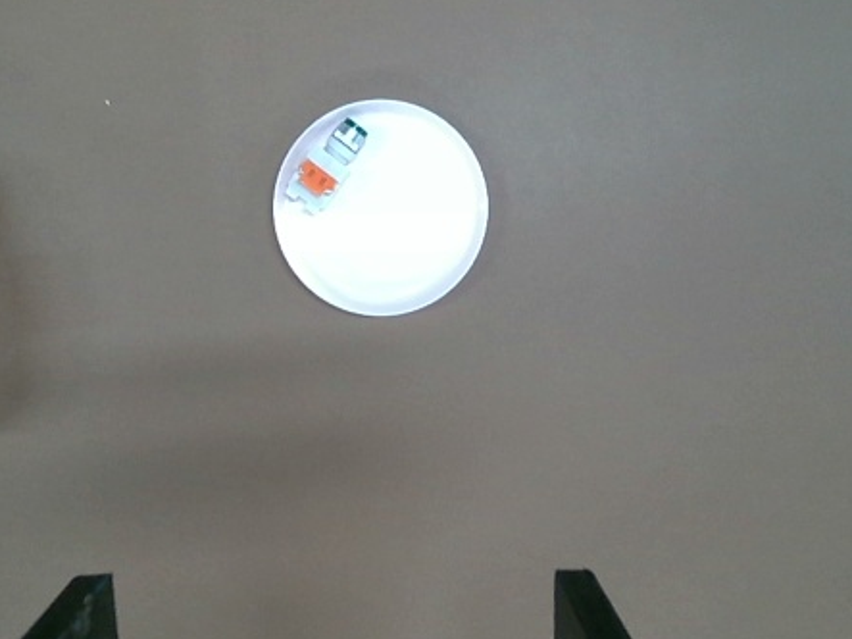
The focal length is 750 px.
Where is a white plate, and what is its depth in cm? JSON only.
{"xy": [395, 239], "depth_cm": 65.7}
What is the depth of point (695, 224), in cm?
65.4
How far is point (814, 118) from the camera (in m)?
0.641
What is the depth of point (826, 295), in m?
0.659
